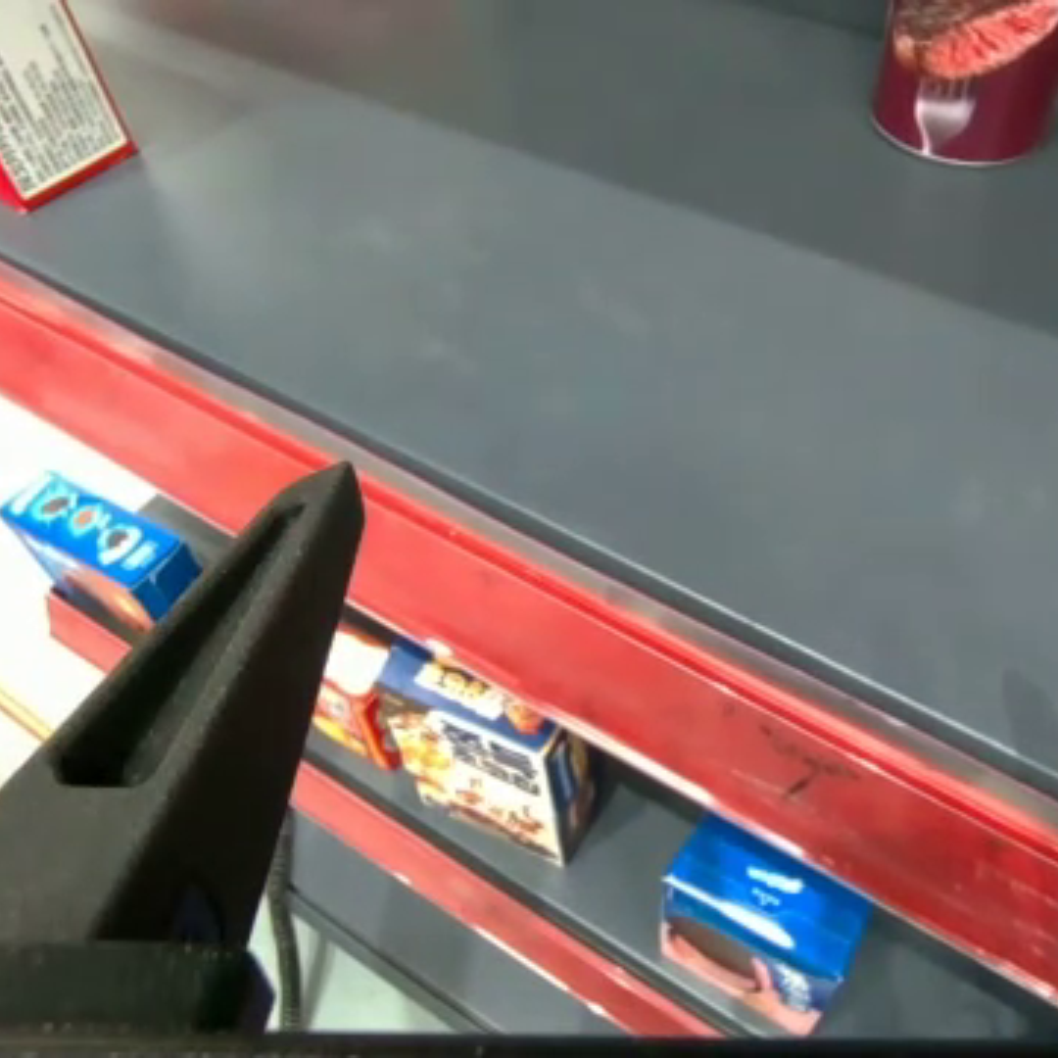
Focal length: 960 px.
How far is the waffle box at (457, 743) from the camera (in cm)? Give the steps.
True size ~ 14.7 cm
Opposite edges: (380, 704), (593, 811)
Size in the image = sqrt((593 - 380)**2 + (811 - 704)**2) = 238 px
Depth = focal length * true size / size in the image = 960 * 14.7 / 238 = 59.3 cm
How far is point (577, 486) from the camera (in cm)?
27.5
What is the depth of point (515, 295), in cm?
32.2
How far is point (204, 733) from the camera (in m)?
0.078
